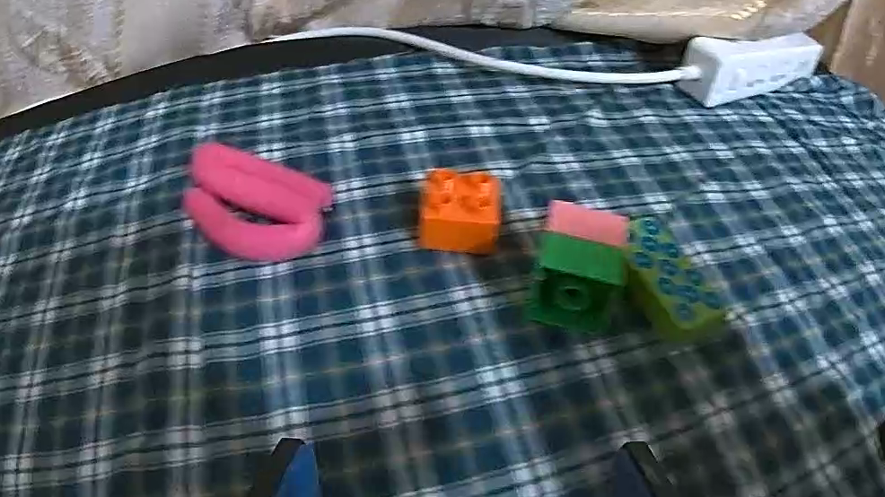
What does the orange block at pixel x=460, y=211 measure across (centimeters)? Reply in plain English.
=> For the orange block at pixel x=460, y=211, the width is 3.2 centimeters.
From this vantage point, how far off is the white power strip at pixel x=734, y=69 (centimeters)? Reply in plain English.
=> The z-distance from the camera to the white power strip at pixel x=734, y=69 is 32.9 centimeters.
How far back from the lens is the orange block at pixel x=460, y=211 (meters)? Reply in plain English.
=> The camera is separated from the orange block at pixel x=460, y=211 by 0.225 meters.
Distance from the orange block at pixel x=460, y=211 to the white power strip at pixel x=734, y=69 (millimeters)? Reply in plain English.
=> The Euclidean distance from the white power strip at pixel x=734, y=69 to the orange block at pixel x=460, y=211 measures 253 millimeters.
